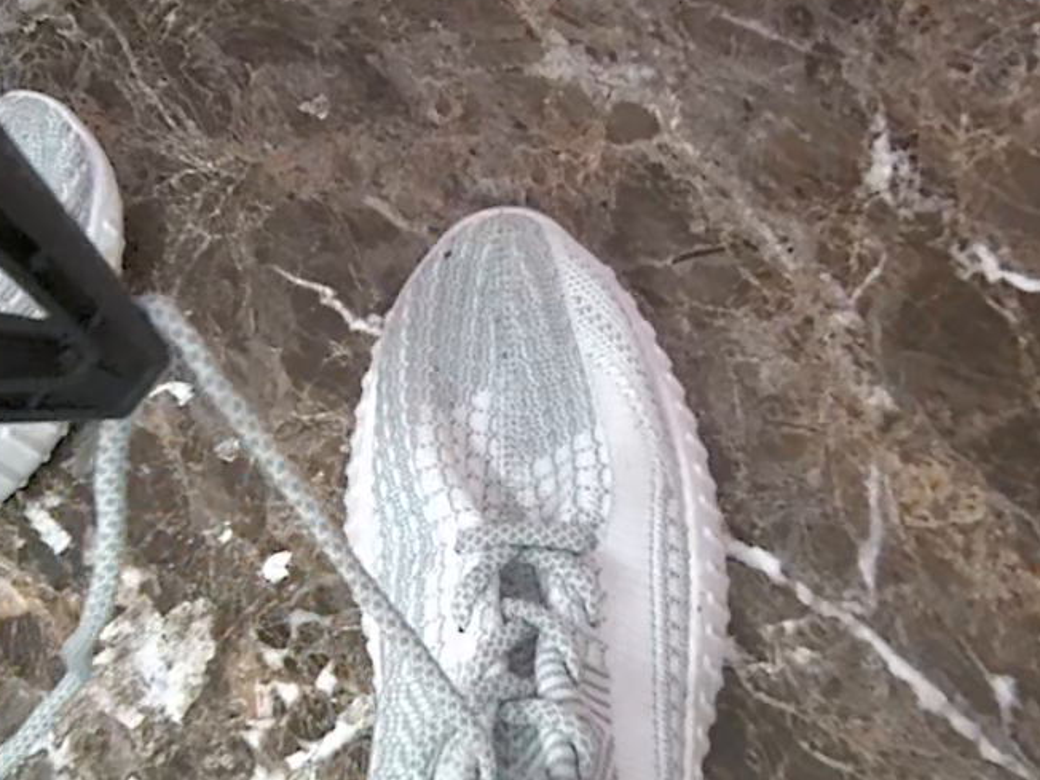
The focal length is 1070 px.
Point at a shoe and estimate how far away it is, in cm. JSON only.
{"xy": [530, 490], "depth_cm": 28.0}
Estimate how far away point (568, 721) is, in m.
0.241
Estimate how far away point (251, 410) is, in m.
0.317
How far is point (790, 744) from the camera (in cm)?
28.0
